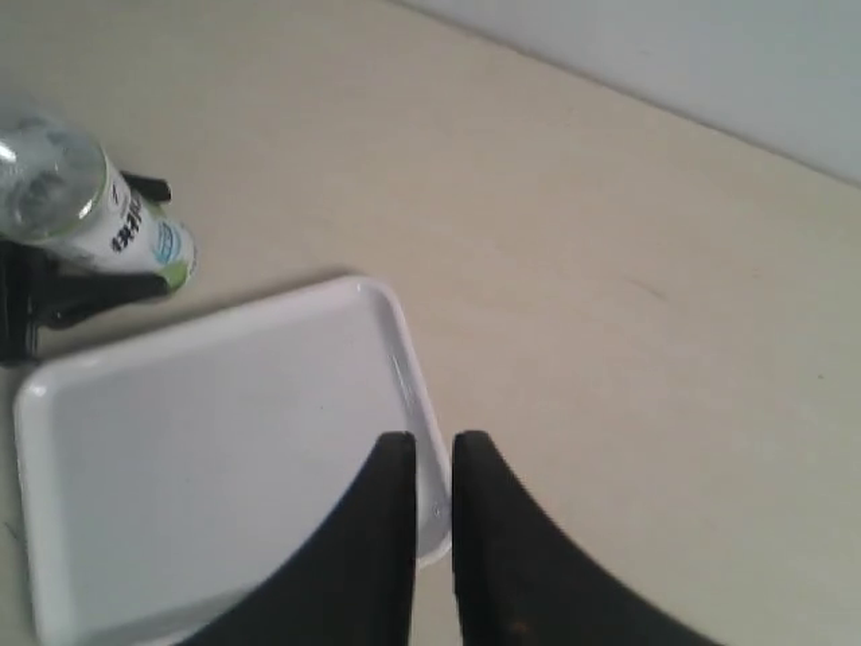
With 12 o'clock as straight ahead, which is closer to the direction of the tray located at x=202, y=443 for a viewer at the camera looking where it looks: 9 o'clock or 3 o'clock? 9 o'clock
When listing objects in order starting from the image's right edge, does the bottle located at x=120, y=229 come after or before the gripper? After
